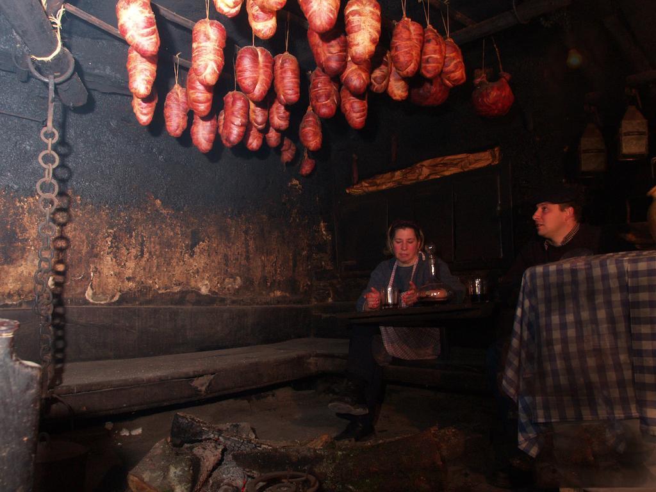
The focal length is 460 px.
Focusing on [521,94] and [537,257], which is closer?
[537,257]

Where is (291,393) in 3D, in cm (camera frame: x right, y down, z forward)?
(-45, 182, 572)

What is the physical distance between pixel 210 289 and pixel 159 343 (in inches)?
39.1

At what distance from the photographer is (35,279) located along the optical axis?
3090 millimetres

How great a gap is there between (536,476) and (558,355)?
1179 mm

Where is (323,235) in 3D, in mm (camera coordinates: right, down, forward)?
(-77, -170, 7430)

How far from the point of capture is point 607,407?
1918 mm

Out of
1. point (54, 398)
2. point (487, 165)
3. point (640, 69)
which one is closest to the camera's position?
point (54, 398)

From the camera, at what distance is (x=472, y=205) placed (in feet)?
18.8

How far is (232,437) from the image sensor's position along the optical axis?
304cm

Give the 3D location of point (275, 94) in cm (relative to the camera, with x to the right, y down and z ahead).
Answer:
(-61, -175, 534)

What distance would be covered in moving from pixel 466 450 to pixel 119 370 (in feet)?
9.60

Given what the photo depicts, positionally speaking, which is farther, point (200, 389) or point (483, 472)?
point (200, 389)

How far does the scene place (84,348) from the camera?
463 cm

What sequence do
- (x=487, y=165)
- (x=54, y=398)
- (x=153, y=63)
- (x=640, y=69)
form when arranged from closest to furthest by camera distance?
1. (x=54, y=398)
2. (x=153, y=63)
3. (x=640, y=69)
4. (x=487, y=165)

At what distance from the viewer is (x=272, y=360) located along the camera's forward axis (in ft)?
15.8

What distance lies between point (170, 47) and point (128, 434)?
3.97 metres

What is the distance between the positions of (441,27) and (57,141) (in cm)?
414

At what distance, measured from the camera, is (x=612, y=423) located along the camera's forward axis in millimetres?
1956

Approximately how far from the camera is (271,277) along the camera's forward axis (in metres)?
6.83

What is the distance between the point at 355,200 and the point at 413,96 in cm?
243

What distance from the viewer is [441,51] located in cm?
405

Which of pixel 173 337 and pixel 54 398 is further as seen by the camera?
pixel 173 337
